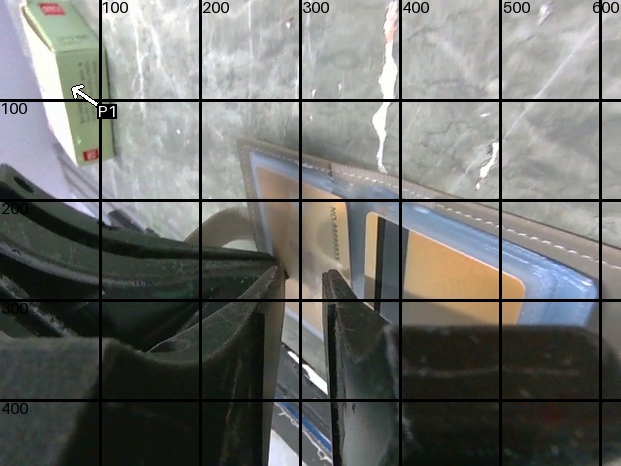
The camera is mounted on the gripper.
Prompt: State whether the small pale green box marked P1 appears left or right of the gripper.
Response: left

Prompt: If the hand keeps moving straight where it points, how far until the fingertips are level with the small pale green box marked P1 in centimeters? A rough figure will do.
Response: 16 cm

